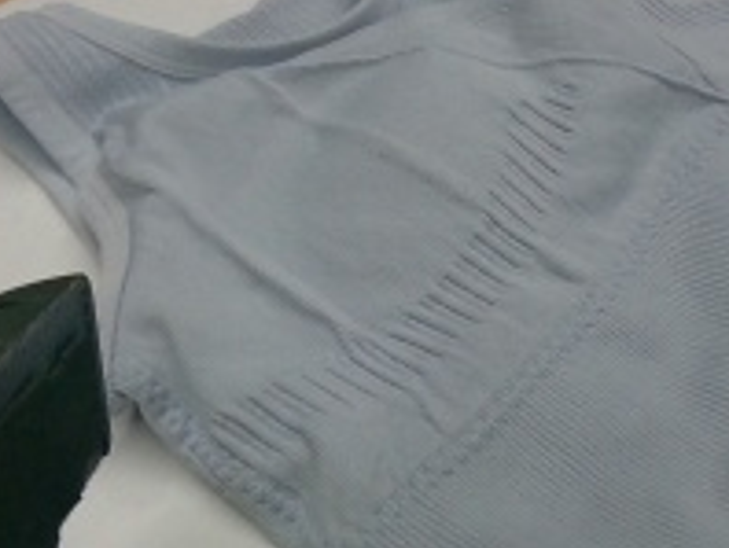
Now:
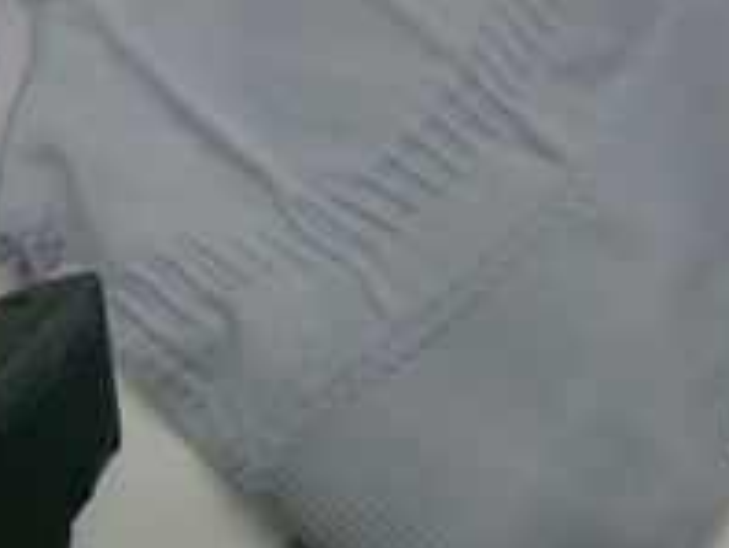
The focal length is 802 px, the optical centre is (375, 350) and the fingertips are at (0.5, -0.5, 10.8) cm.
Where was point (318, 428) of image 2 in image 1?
[391, 528]
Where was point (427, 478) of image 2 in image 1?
out of view
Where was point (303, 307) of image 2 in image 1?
[370, 427]
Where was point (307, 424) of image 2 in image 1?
[381, 525]
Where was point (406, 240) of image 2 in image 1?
[452, 362]
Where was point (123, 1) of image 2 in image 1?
[201, 192]
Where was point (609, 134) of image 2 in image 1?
[618, 252]
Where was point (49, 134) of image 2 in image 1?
[152, 306]
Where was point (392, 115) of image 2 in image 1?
[429, 259]
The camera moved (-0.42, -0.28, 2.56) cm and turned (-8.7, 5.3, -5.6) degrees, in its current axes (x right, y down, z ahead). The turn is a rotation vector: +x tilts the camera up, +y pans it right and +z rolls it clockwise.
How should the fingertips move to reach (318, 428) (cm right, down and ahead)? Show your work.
Same point in image 1: (391, 528)
Lens distortion: small
With the camera's turn undone = (391, 528) rotated by (8.7, -5.3, 5.6) degrees = (306, 401)
Disparity in y = 401 - 428 = -27 px
Pixels from centre = 401 - 350 = 51 px
Depth = (focal length × move down - pixels from centre × move ahead) / disparity = (802 × (-0.28) - 51 × 2.56) / (-27) = (-224.56 - 130.56) / (-27) = -355.12 / (-27) = 13.2 cm
Right of the camera = (x - centre x) × depth / focal length = (318 - 375) × 13.2 / 802 = -0.9 cm
Down from the camera = (y - centre y) × depth / focal length = (428 - 350) × 13.2 / 802 = 1.3 cm
From the fingertips = (right, down, depth) - fingertips = (-0.9, 1.3, 13.2) - (0.5, -0.5, 10.8) = (-1.4, 1.8, 2.4) cm
Is that point where the fingertips would close? no
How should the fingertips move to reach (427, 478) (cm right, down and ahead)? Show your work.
Same point in image 1: out of view, so can't triangulate
Depth by eye ≈ 13.2 cm
Right of the camera = (x - centre x) × depth / focal length = (427 - 375) × 13.2 / 802 = 0.9 cm
Down from the camera = (y - centre y) × depth / focal length = (478 - 350) × 13.2 / 802 = 2.1 cm
From the fingertips = (right, down, depth) - fingertips = (0.9, 2.1, 13.2) - (0.5, -0.5, 10.8) = (0.4, 2.6, 2.4) cm
Is that point where the fingertips would close? no
